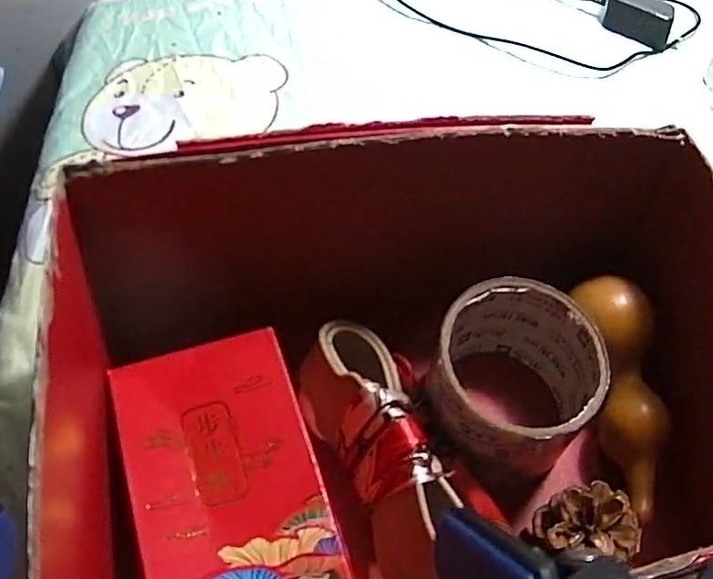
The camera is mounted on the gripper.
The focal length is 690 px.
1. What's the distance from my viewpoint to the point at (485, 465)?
11.9 in.
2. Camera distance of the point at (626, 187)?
12.9 in.
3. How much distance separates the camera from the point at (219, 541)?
10.1 in.
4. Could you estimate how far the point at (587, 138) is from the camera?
11.8 in.
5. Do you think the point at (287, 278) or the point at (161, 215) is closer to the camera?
The point at (161, 215).
